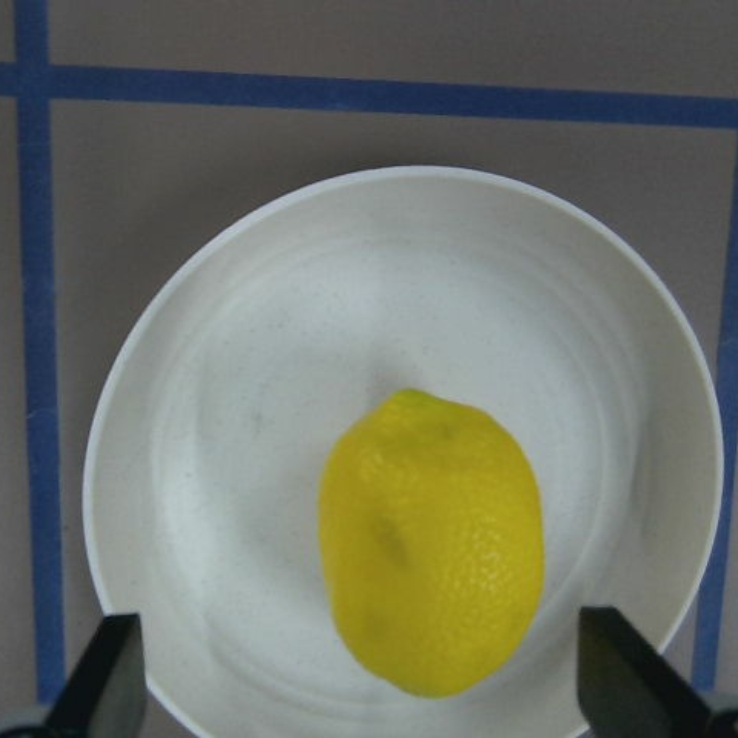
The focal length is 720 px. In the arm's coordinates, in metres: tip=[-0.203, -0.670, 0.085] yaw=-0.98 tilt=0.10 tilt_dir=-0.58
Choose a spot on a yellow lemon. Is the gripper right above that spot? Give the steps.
Yellow lemon: at (429, 538)
Where the gripper would land: (335, 574)
Offset right in the picture ~ 0.022 m
Offset up in the picture ~ 0.014 m
Picture right, in the arm's axes = (cos(yaw), sin(yaw)) = (cos(-0.98), sin(-0.98)) = (0.557, -0.830)
Picture up, in the arm's axes = (-sin(yaw), cos(yaw)) = (0.830, 0.557)
Move = offset right * picture right + offset up * picture up = 0.022 * (0.557, -0.830) + 0.014 * (0.830, 0.557) = (0.024, -0.010) m
Goal = tip + move = (-0.203, -0.670) + (0.024, -0.010) = (-0.179, -0.680) m
Distance to move = sqrt(0.024**2 + (-0.010)**2) = 0.026 m
Lined up (within 0.02 m)? 0.026 >= 0.02, so no
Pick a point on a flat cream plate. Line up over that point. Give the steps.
Flat cream plate: at (239, 463)
Where the gripper would land: (335, 574)
Offset right in the picture ~ -0.026 m
Offset up in the picture ~ 0.022 m
Picture right, in the arm's axes = (cos(yaw), sin(yaw)) = (cos(-0.98), sin(-0.98)) = (0.557, -0.830)
Picture up, in the arm's axes = (-sin(yaw), cos(yaw)) = (0.830, 0.557)
Move = offset right * picture right + offset up * picture up = -0.026 * (0.557, -0.830) + 0.022 * (0.830, 0.557) = (0.004, 0.034) m
Goal = tip + move = (-0.203, -0.670) + (0.004, 0.034) = (-0.199, -0.636) m
Distance to move = sqrt(0.004**2 + 0.034**2) = 0.034 m
Lined up to begin with (within 0.02 m)? 0.034 >= 0.02, so no
